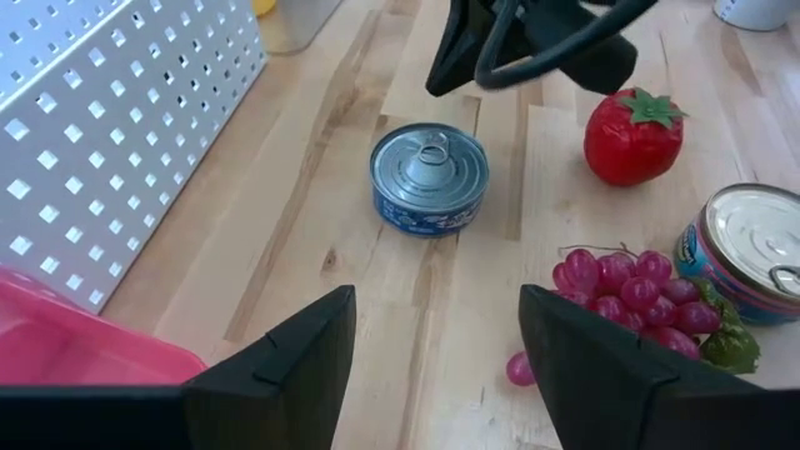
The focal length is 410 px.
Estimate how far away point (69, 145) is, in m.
0.214
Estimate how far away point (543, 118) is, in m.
0.364
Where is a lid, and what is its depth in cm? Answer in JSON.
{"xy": [754, 210], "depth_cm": 25.6}
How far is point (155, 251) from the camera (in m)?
0.281
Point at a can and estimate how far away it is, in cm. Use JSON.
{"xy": [429, 168], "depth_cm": 27.7}
